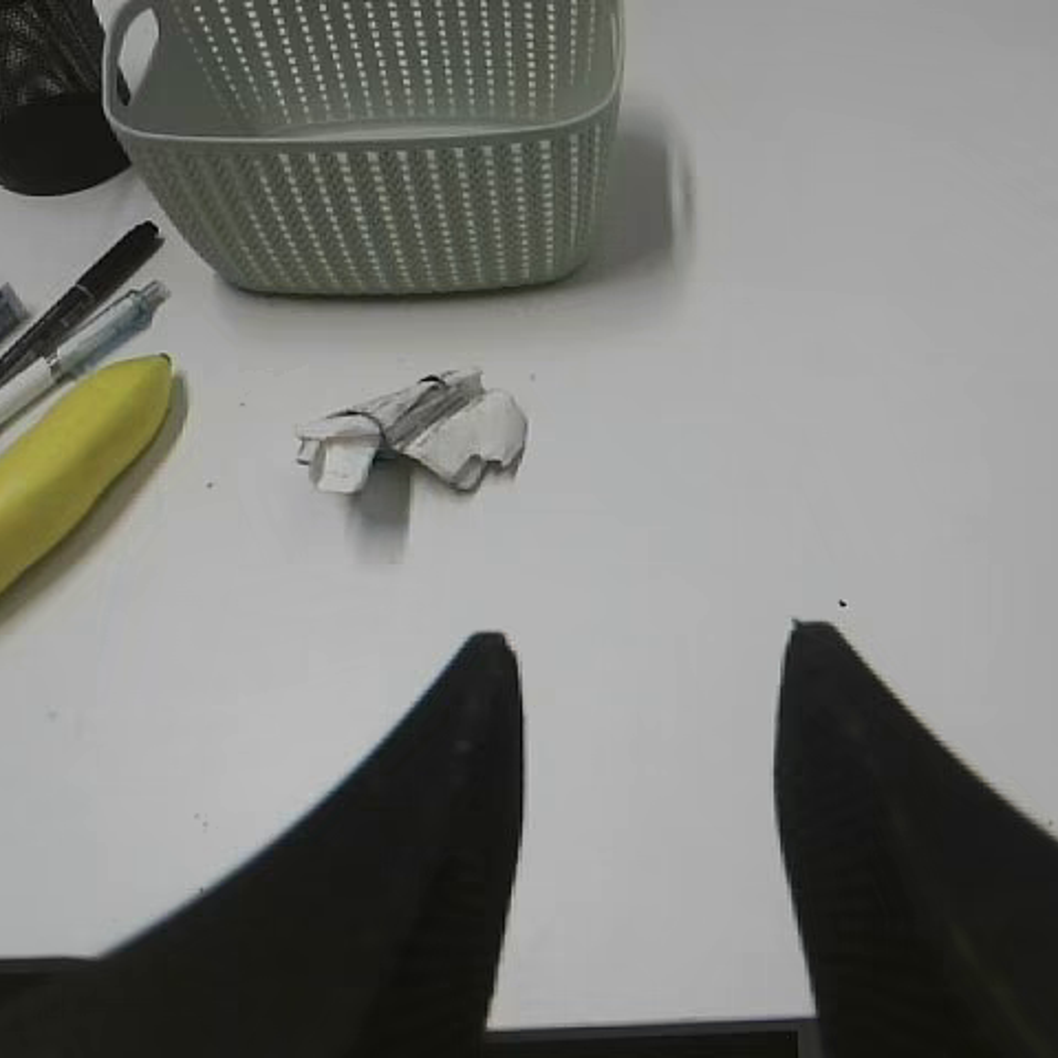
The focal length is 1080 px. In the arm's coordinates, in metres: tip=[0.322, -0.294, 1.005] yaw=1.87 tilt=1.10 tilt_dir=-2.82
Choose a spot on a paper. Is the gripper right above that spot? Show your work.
Paper: at (413, 430)
Spot straight below the gripper: below the image
Error right in the image ≈ -0.097 m
Error up in the image ≈ 0.227 m
Image right, in the arm's axes = (cos(yaw), sin(yaw)) = (cos(1.87), sin(1.87)) = (-0.295, 0.956)
Image up, in the arm's axes = (-sin(yaw), cos(yaw)) = (-0.956, -0.295)
Move = error right × image right + error up × image up = -0.097 × (-0.295, 0.956) + 0.227 × (-0.956, -0.295) = (-0.188, -0.160) m
New position = tip + move = (0.322, -0.294) + (-0.188, -0.160) = (0.134, -0.454) m
Distance to move = √((-0.188)² + (-0.160)²) = 0.247 m
Lined up (within 0.02 m)? 0.247 ≥ 0.02, so no
